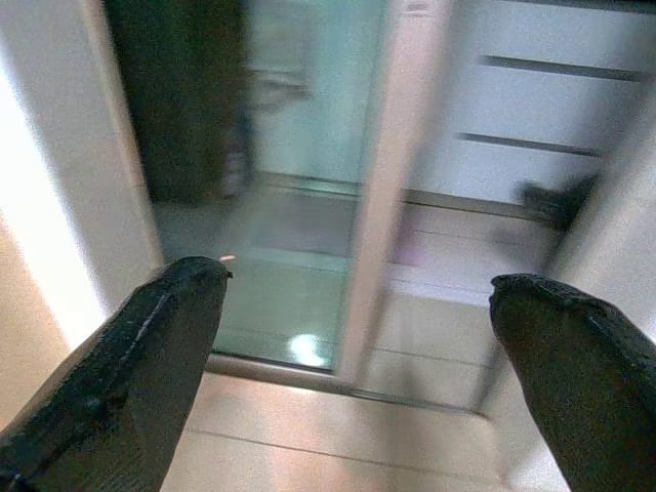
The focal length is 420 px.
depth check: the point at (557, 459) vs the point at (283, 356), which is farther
The point at (283, 356).

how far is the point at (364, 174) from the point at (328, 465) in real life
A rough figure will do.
Approx. 56 centimeters.

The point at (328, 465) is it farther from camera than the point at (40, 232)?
Yep.

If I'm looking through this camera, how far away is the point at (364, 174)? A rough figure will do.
Approx. 55 centimeters.

